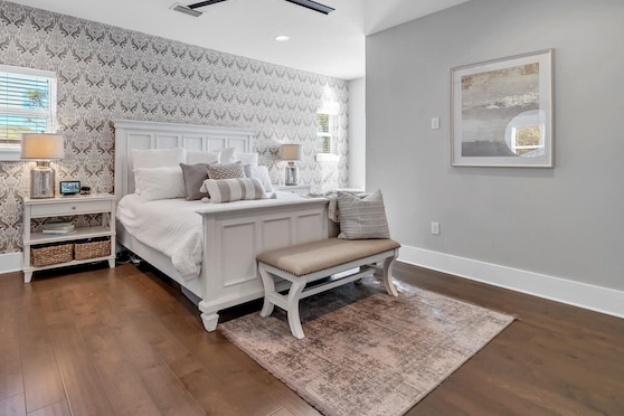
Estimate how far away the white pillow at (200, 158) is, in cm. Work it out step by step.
Endpoints: (185, 157), (219, 157)
Real size ≈ 39.0 cm
Size in pixels = 219 − 185 = 34 px
Focal length ≈ 350 px
Depth = focal length × real size / size in pixels = 350 × 39.0 / 34 = 401.5 cm
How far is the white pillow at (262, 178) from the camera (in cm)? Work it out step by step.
Endpoints: (257, 164), (266, 192)
Real size ≈ 34.6 cm
Size in pixels = √((266 − 257)² + (192 − 164)²) = 29 px
Depth = focal length × real size / size in pixels = 350 × 34.6 / 29 = 417.6 cm
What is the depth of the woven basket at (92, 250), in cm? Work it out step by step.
Endpoints: (73, 251), (111, 246)
Real size ≈ 36.9 cm
Size in pixels = √((111 − 73)² + (251 − 246)²) = 38 px
Depth = focal length × real size / size in pixels = 350 × 36.9 / 38 = 339.9 cm
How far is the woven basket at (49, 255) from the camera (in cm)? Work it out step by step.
Endpoints: (30, 257), (73, 253)
Real size ≈ 39.9 cm
Size in pixels = √((73 − 30)² + (257 − 253)²) = 43 px
Depth = focal length × real size / size in pixels = 350 × 39.9 / 43 = 324.8 cm
